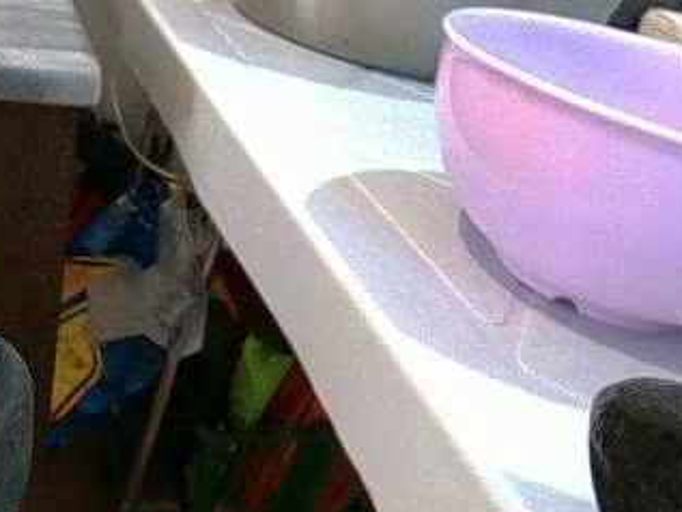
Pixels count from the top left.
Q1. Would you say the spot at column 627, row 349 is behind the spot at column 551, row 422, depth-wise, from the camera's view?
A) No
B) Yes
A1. B

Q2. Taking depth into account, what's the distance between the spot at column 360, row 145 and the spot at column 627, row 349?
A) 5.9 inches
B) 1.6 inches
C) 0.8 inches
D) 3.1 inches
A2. A

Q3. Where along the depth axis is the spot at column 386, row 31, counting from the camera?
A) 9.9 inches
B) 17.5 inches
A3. B

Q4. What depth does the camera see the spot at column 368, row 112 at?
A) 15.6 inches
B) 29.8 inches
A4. A

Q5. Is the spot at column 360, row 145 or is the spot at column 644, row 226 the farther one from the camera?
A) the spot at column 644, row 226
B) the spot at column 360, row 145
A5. B

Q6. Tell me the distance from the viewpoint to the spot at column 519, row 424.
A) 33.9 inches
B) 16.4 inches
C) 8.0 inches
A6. C

